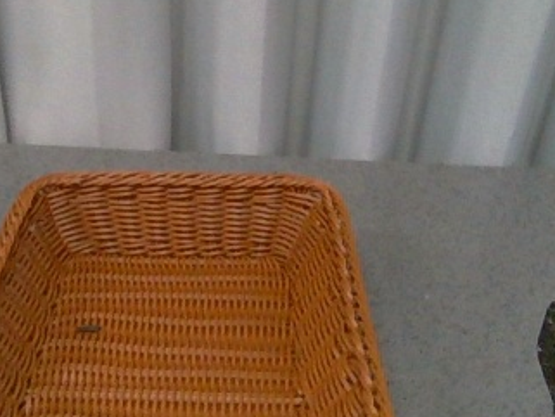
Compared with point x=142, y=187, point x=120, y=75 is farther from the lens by 13 cm.
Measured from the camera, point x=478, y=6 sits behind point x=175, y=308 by 17 cm.
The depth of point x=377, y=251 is 59 cm.
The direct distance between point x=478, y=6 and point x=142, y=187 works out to 36 cm.
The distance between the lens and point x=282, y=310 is 50 cm.
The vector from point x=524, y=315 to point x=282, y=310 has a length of 18 cm.
